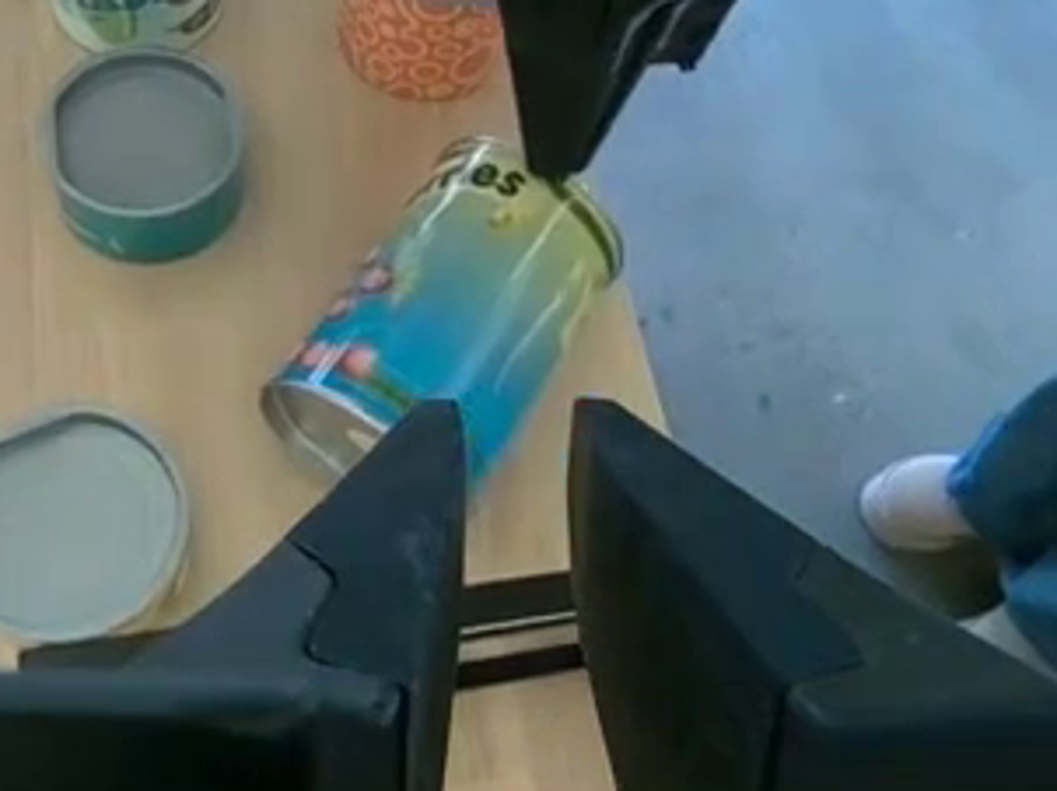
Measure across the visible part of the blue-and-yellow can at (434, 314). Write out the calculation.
Real span ≈ 6.2 cm
Edges: (365, 262), (538, 394)
Span in the image = sqrt((538 - 365)^2 + (394 - 262)^2) = 218 px
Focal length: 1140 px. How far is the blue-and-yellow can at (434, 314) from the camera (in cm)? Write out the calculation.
Distance from the camera = focal length * real span / span in the image = 1140 * 6.2 / 218 = 32.4 cm
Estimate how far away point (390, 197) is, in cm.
40.0
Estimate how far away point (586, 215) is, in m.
0.339
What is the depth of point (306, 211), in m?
0.394
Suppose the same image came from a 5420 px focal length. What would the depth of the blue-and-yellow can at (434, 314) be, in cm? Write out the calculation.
Distance from the camera = focal length * real span / span in the image = 5420 * 6.2 / 218 = 154.1 cm
